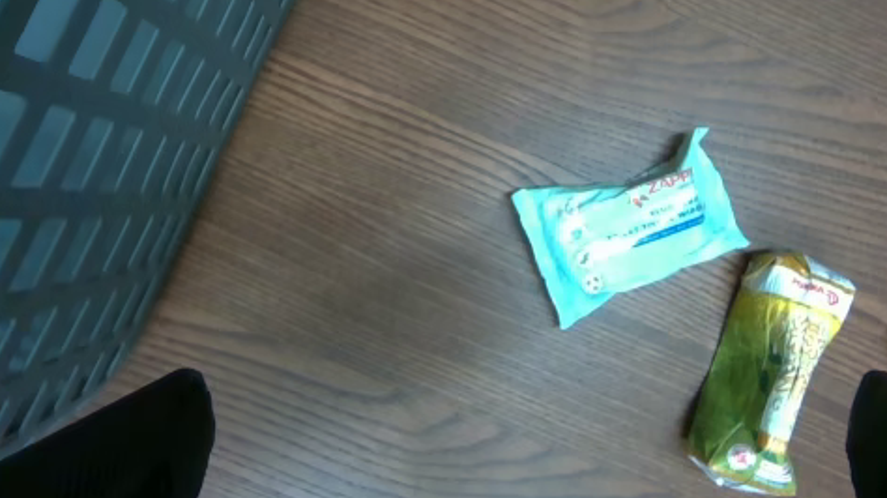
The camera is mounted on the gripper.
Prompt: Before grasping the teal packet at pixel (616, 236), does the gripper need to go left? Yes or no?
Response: no

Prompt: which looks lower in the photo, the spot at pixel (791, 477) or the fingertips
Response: the spot at pixel (791, 477)

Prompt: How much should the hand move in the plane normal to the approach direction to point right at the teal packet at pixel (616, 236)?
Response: 5.5 centimetres to the right and 10.6 centimetres down

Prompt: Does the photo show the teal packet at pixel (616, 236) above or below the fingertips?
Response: above

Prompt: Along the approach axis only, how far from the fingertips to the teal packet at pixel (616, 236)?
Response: 23.3 centimetres

